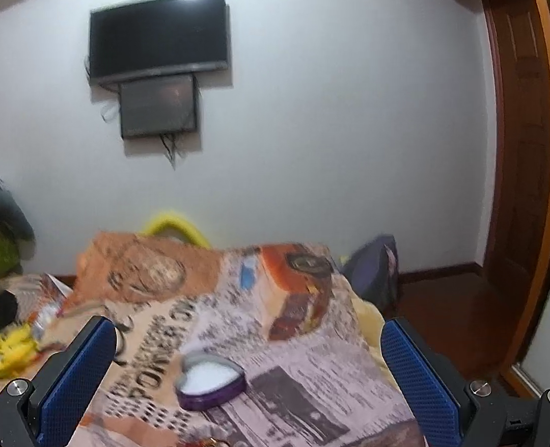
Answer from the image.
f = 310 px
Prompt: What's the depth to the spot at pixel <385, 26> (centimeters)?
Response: Looks like 148.1 cm.

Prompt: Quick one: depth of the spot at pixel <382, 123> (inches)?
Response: Roughly 63.9 in from the viewpoint.

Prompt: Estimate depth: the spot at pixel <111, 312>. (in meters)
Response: Looks like 0.631 m.

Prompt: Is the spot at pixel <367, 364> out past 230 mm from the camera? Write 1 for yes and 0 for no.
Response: 1

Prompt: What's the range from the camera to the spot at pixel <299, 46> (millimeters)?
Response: Approximately 1460 mm.

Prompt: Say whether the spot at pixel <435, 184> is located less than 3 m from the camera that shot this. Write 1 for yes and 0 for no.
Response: 1

